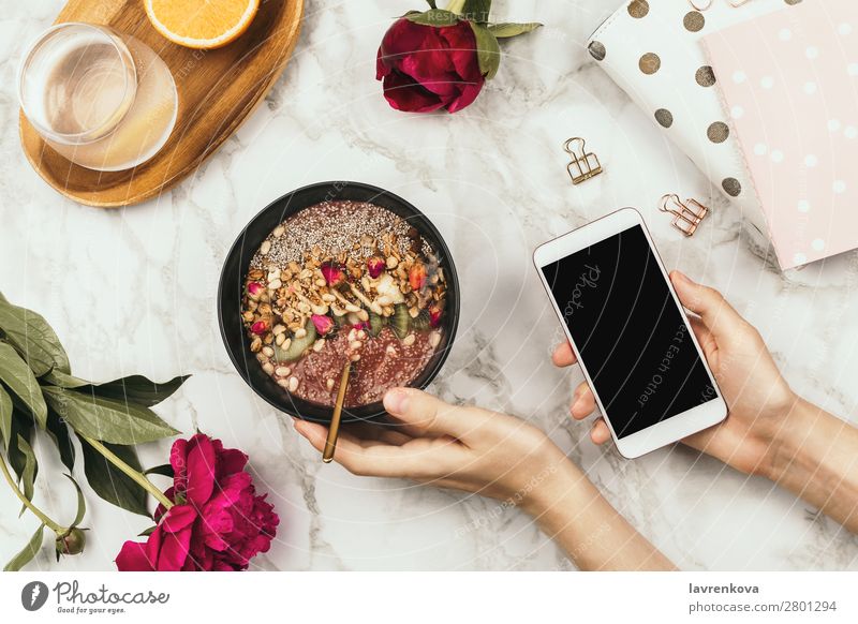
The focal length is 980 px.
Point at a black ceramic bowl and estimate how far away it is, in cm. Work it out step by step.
Pixel: (241, 268)
Edges: (231, 354), (430, 221)
Span in the image = √((430 − 231)² + (354 − 221)²) = 239 px
Actual span ≈ 14.0 cm
Depth = focal length × actual span ÷ span in the image = 980 × 14.0 ÷ 239 = 57.4 cm
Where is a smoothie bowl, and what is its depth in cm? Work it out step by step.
Pixel: (338, 300)
Edges: (228, 352), (445, 247)
Span in the image = √((445 − 228)² + (352 − 247)²) = 241 px
Actual span ≈ 14.3 cm
Depth = focal length × actual span ÷ span in the image = 980 × 14.3 ÷ 241 = 58.1 cm
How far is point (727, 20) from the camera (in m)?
0.577
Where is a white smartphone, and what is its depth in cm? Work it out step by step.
Pixel: (630, 332)
Edges: (580, 227), (677, 440)
Span in the image = √((677 − 580)² + (440 − 227)²) = 234 px
Actual span ≈ 13.8 cm
Depth = focal length × actual span ÷ span in the image = 980 × 13.8 ÷ 234 = 57.8 cm
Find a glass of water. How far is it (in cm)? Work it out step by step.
Pixel: (98, 95)
Edges: (27, 52), (166, 139)
Span in the image = √((166 − 27)² + (139 − 52)²) = 164 px
Actual span ≈ 9.7 cm
Depth = focal length × actual span ÷ span in the image = 980 × 9.7 ÷ 164 = 58.0 cm
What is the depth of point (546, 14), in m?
0.610
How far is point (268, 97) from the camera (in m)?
0.614
